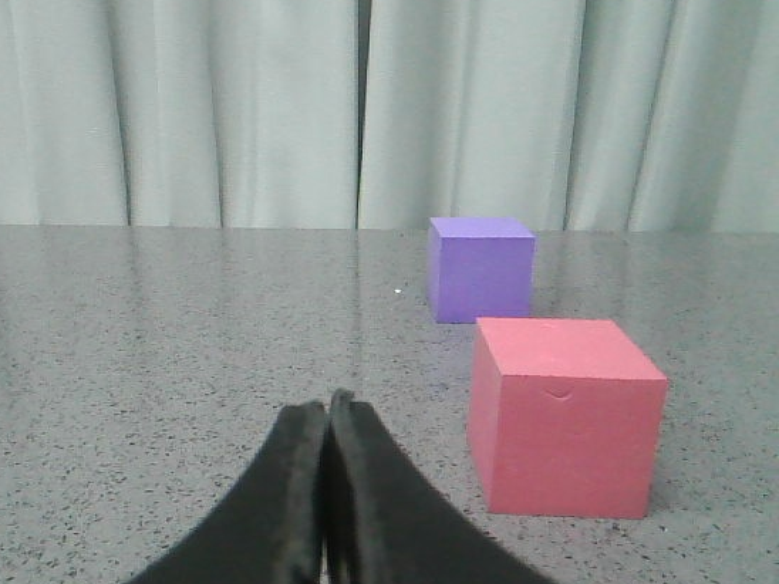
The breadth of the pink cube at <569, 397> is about 7.7 cm.
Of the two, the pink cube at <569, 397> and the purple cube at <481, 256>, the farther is the purple cube.
